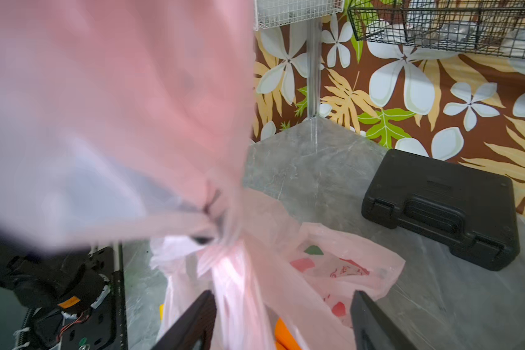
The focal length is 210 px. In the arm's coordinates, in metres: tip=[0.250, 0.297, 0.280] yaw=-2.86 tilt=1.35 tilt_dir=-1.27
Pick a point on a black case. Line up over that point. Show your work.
Black case: at (452, 202)
Spot straight below the gripper: (290, 338)
Error right in the picture: about 0.289 m
Error up in the picture: about 0.233 m
Picture right, in the arm's axes = (cos(yaw), sin(yaw)) = (cos(-2.86), sin(-2.86)) = (-0.961, -0.278)
Picture up, in the arm's axes = (-sin(yaw), cos(yaw)) = (0.278, -0.961)
Move = error right * picture right + error up * picture up = 0.289 * (-0.961, -0.278) + 0.233 * (0.278, -0.961) = (-0.213, -0.304) m
Goal = tip + move = (0.250, 0.297) + (-0.213, -0.304) = (0.037, -0.007) m
Length of the move = sqrt((-0.213)^2 + (-0.304)^2) = 0.371 m
Lined up before the move (within 0.02 m)? 0.371 >= 0.02, so no
